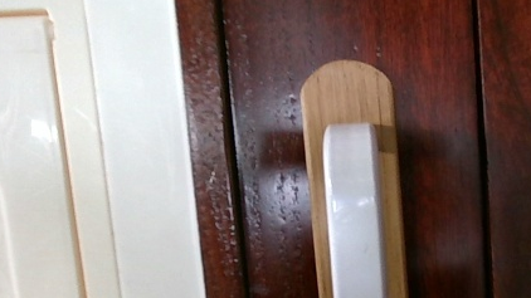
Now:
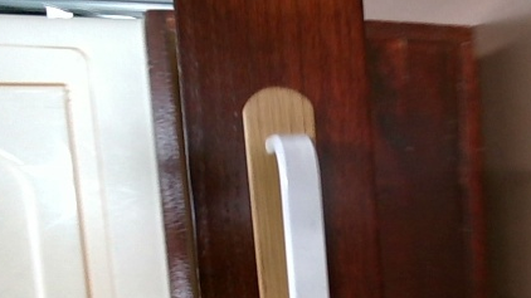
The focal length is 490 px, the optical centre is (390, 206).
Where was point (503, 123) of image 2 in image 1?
out of view
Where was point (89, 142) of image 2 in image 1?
[85, 110]
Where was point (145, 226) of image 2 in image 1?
[173, 253]
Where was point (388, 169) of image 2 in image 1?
out of view
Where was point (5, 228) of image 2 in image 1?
out of view
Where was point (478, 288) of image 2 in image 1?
out of view
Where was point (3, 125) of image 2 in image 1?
out of view
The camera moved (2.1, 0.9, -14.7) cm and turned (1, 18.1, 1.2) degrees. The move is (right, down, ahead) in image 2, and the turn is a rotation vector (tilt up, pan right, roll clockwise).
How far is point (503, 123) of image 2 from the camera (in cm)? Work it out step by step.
Same point in image 1: out of view, so can't triangulate
Estimated depth ≈ 30.2 cm
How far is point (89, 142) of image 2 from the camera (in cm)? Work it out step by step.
Same point in image 1: (85, 110)
Lens distortion: small
Without the rotation = (85, 110) rotated by (-1, -18.1, -1.2) degrees = (-195, 100)
Parallax in x = -195 - 89 = -284 px
Pixels from centre = -195 - 390 = -585 px
Depth = (focal length × move right - pixels from centre × move ahead) / parallax = (490 × 2.1 - (-585) × (-14.7)) / (-284) = (1029 - 8599.5) / (-284) = -7570.5 / (-284) = 26.7 cm
